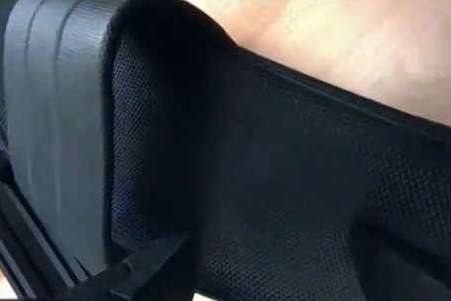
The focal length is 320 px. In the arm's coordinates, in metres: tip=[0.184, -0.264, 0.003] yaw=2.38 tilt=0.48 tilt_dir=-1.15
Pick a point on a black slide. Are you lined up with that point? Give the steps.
Black slide: pixel (282, 179)
Spot straight below the gripper: (285, 238)
Gap right in the image: about 0.000 m
Gap up in the image: about 0.021 m
Image right, in the arm's axes = (cos(yaw), sin(yaw)) = (cos(2.38), sin(2.38)) = (-0.724, 0.690)
Image up, in the arm's axes = (-sin(yaw), cos(yaw)) = (-0.690, -0.724)
Move = gap right * image right + gap up * image up = 0.000 * (-0.724, 0.690) + 0.021 * (-0.690, -0.724) = (-0.014, -0.015) m
Target = tip + move = (0.184, -0.264) + (-0.014, -0.015) = (0.170, -0.279) m
Distance to move = sqrt((-0.014)^2 + (-0.015)^2) = 0.021 m
Lined up (within 0.02 m)? 0.021 >= 0.02, so no
